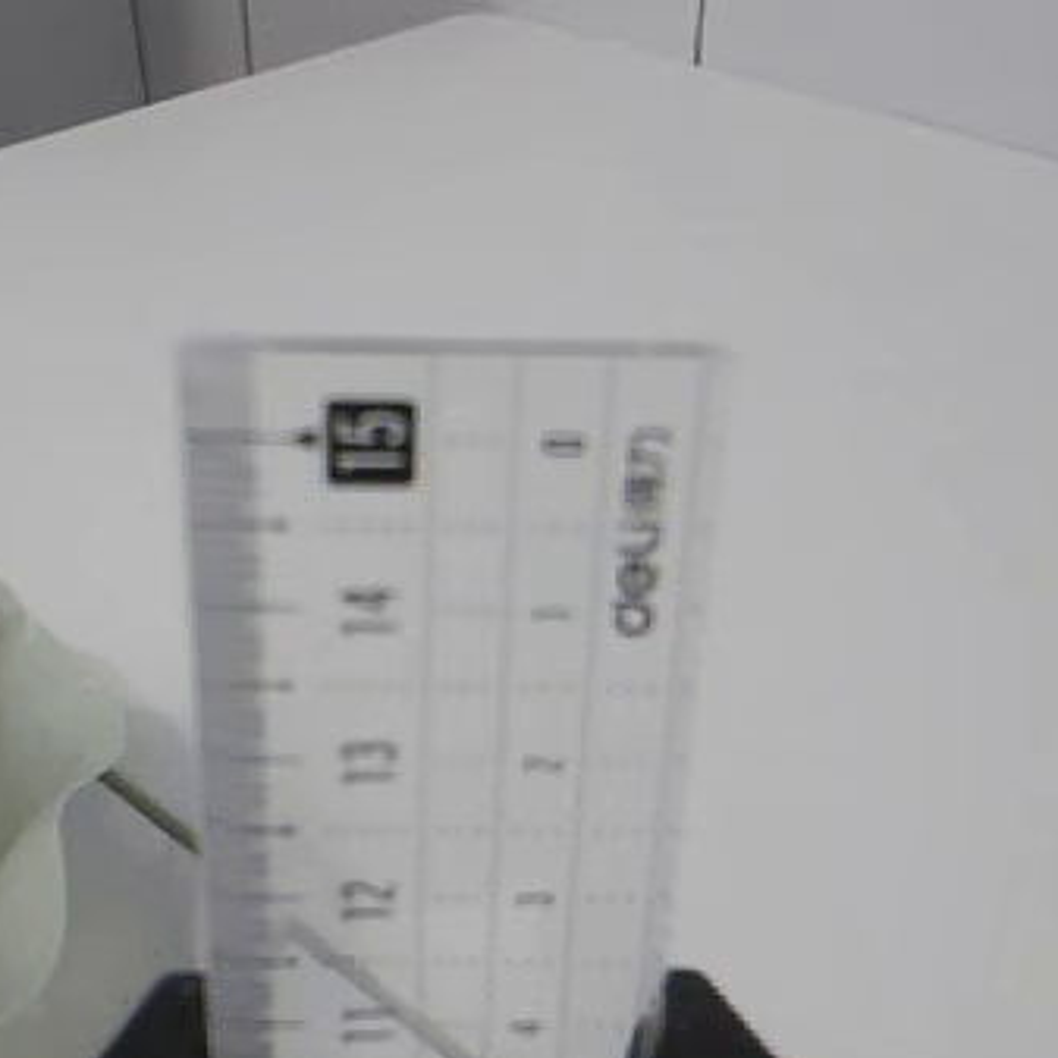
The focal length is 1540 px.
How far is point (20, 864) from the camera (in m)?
0.318
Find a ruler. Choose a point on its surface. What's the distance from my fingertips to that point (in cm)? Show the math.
Where the fingertips would meet: pixel (422, 1016), depth: about 12.1 cm
Ruler: pixel (453, 535), depth: about 8.9 cm
Ahead = object depth - fingertip depth = 8.9 - 12.1 = -3.2 cm
Right of the fingertips: about 0.2 cm
Down from the fingertips: about -3.5 cm
Straight-line distance = sqrt(ahead^2 + right^2 + down^2) = sqrt((-3.2)^2 + 0.2^2 + (-3.5)^2) = 4.7 cm
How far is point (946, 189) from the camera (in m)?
0.729
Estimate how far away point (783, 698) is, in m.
0.435
